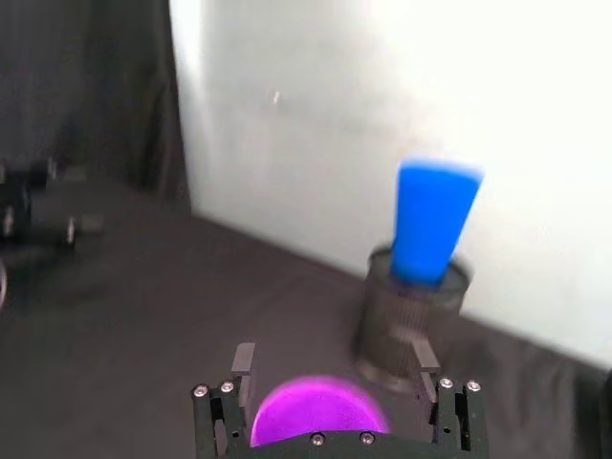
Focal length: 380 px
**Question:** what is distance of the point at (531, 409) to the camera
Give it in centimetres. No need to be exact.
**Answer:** 31 cm from the camera.

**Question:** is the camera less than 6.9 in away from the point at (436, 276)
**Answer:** no

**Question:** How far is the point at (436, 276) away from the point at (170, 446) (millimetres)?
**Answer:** Somewhere around 228 mm.

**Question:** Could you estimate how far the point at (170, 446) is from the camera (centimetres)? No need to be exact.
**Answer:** About 25 cm from the camera.

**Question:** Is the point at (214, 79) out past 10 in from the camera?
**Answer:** yes

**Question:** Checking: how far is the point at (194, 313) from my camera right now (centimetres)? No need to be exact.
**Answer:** Somewhere near 38 cm.

